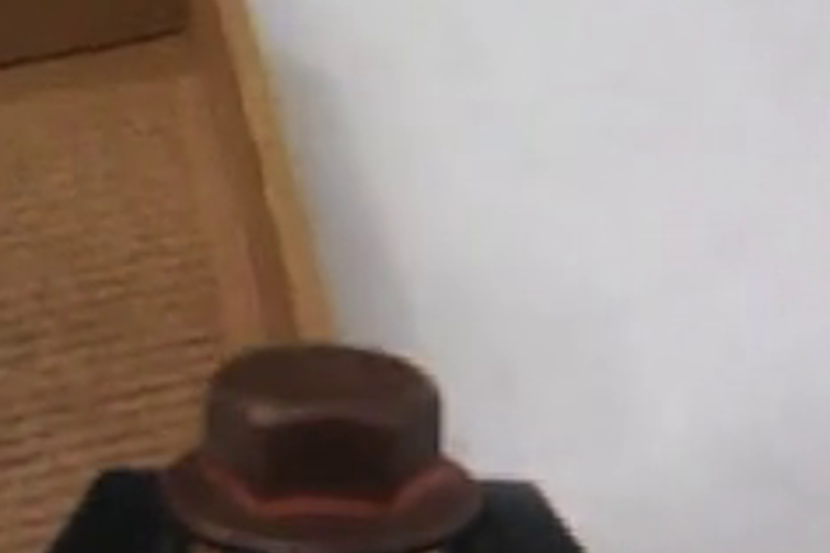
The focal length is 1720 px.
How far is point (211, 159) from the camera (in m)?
0.357
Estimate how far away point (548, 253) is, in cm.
34.1
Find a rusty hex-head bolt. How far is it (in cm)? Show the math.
Location: (316, 470)
Opposite edges: (187, 456), (443, 456)
Span in the image = 443 - 187 = 256 px
Actual span ~ 1.6 cm
Distance = focal length * actual span / span in the image = 1720 * 1.6 / 256 = 10.8 cm
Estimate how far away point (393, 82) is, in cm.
36.7
